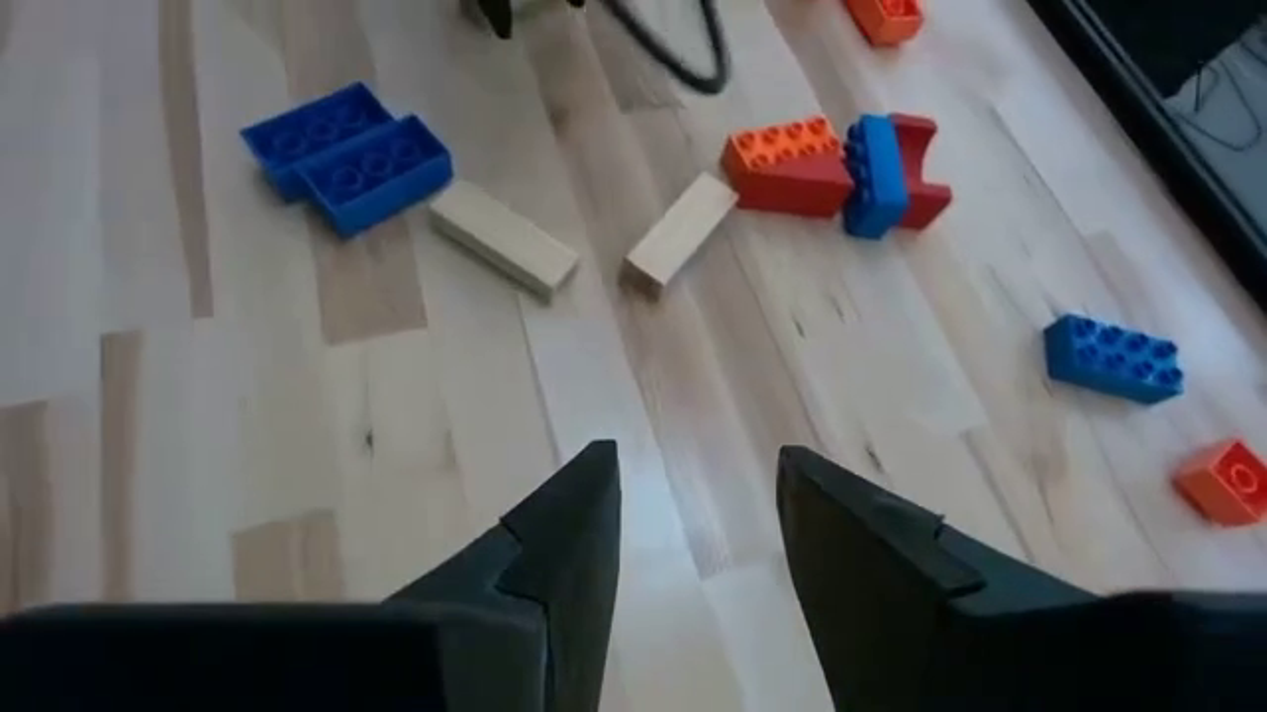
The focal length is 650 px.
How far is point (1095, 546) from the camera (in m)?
0.312
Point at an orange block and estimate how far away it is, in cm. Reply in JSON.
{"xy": [1220, 481], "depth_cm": 31.5}
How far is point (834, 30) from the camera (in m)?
0.448
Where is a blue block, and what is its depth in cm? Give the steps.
Location: (1111, 358)
Endpoints: (1104, 393), (1122, 328)
Size in the image = √((1122 − 1104)² + (393 − 328)²) = 67 px
Real size ≈ 3.6 cm
Depth = focal length × real size ÷ size in the image = 650 × 3.6 ÷ 67 = 34.9 cm
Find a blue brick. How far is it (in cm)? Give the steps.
Location: (381, 171)
Endpoints: (361, 136), (398, 210)
Size in the image = √((398 − 361)² + (210 − 136)²) = 83 px
Real size ≈ 3.9 cm
Depth = focal length × real size ÷ size in the image = 650 × 3.9 ÷ 83 = 30.5 cm
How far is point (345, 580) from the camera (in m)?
0.250
